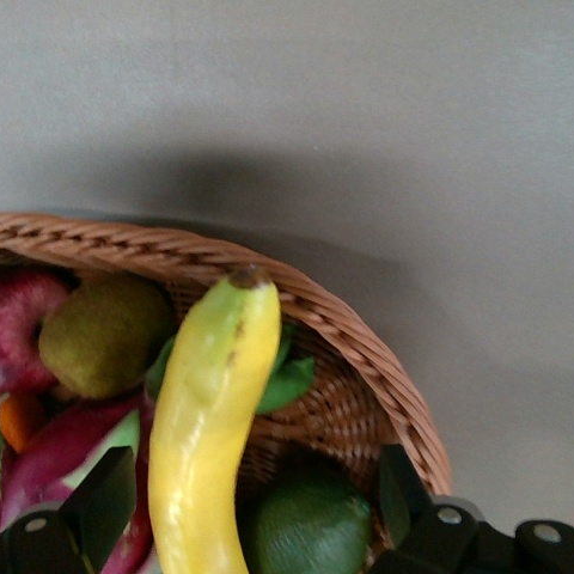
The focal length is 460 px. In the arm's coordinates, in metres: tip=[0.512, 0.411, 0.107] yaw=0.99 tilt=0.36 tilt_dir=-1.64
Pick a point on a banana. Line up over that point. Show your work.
Banana: pixel (211, 425)
Going straight down, the gripper lands at: (311, 366)
Error right in the picture ≈ -0.023 m
Error up in the picture ≈ 0.003 m
Picture right, in the arm's axes = (cos(yaw), sin(yaw)) = (cos(0.99), sin(0.99)) = (0.549, 0.836)
Picture up, in the arm's axes = (-sin(yaw), cos(yaw)) = (-0.836, 0.549)
Move = error right · picture right + error up · picture up = -0.023 · (0.549, 0.836) + 0.003 · (-0.836, 0.549) = (-0.015, -0.018) m
Goal = tip + move = (0.512, 0.411) + (-0.015, -0.018) = (0.497, 0.393) m
Length of the move = √((-0.015)² + (-0.018)²) = 0.023 m
Lined up to begin with (within 0.02 m)? 0.023 ≥ 0.02, so no
